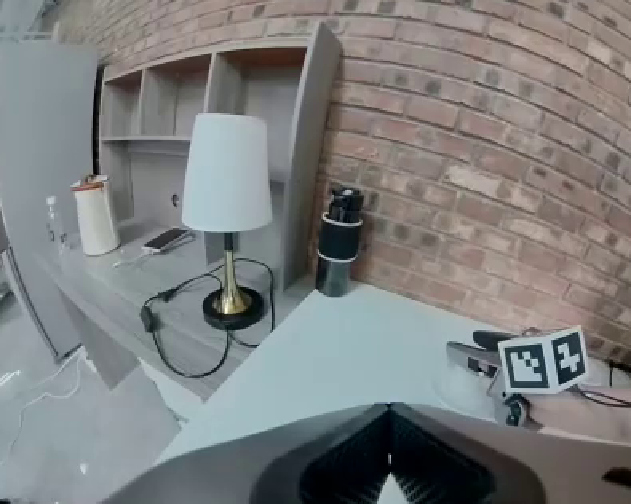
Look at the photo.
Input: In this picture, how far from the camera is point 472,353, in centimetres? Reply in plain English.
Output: The range from the camera to point 472,353 is 26.9 centimetres.
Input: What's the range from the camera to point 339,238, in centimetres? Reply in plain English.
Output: The estimated depth of point 339,238 from the camera is 52.3 centimetres.
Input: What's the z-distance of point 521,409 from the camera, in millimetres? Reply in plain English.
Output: The depth of point 521,409 is 191 millimetres.
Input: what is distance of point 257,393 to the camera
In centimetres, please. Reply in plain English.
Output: Looking through the camera, point 257,393 is about 34.0 centimetres away.
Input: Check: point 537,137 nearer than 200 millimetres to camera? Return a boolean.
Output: False
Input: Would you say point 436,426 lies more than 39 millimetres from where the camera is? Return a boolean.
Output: True
